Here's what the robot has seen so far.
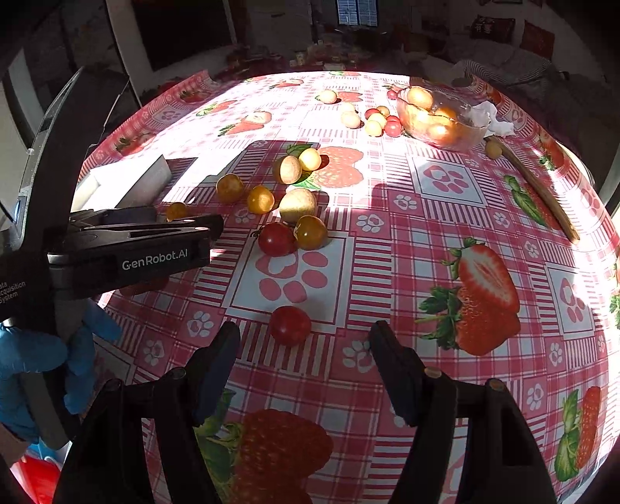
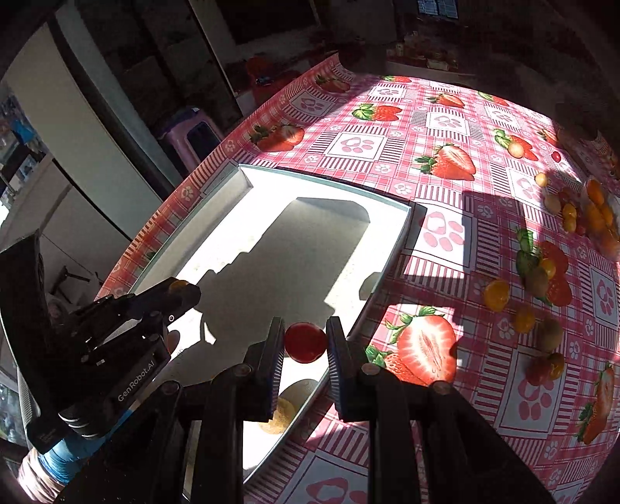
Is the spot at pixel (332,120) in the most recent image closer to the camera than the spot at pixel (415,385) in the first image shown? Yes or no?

no

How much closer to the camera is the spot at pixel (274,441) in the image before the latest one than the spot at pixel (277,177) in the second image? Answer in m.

0.151 m

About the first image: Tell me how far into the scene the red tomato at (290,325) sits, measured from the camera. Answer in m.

around 0.114 m

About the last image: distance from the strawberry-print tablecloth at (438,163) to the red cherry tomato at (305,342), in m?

around 0.262 m

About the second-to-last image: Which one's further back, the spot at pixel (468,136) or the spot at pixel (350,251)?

the spot at pixel (468,136)

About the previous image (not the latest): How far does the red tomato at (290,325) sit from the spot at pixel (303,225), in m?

around 0.062 m

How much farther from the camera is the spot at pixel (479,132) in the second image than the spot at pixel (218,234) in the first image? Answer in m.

0.087 m

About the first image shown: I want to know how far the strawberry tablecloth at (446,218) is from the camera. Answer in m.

around 0.163 m

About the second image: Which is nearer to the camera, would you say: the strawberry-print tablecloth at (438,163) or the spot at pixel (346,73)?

the strawberry-print tablecloth at (438,163)

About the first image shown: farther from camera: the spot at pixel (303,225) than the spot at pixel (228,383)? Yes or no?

yes

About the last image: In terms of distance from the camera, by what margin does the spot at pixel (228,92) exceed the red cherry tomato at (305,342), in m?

around 1.394 m

